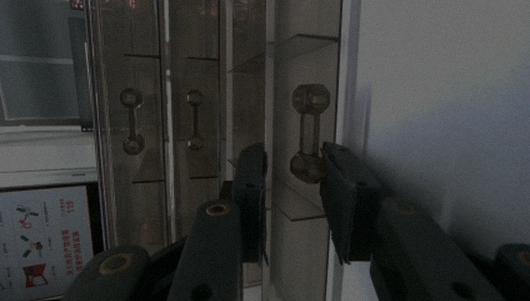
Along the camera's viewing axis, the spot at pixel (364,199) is 6.9 cm out.
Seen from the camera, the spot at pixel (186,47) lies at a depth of 15.6 cm.
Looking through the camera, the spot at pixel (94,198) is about 123.5 cm away.
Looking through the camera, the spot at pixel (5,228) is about 113.8 cm away.
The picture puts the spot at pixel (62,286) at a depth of 123.5 cm.
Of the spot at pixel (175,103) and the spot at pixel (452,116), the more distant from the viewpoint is the spot at pixel (175,103).
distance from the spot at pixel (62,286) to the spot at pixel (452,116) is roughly 164.5 cm
